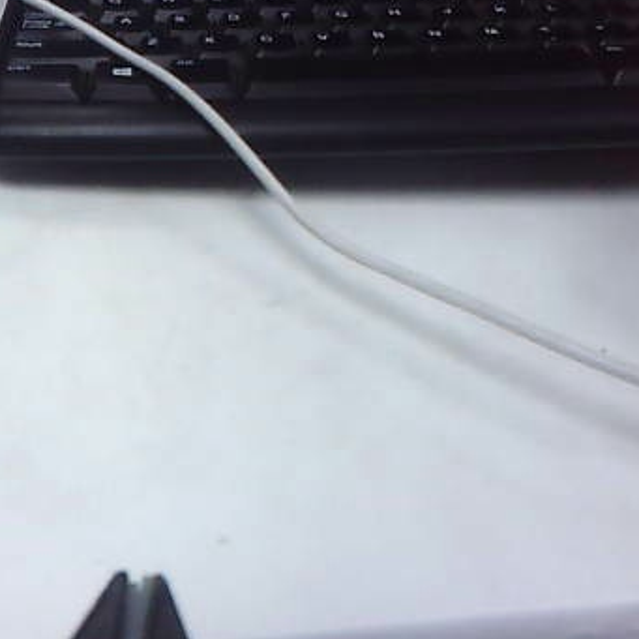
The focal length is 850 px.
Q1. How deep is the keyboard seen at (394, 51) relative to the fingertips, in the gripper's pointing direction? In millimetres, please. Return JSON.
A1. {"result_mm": 195}

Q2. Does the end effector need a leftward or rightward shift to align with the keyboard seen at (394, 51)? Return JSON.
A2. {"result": "right"}

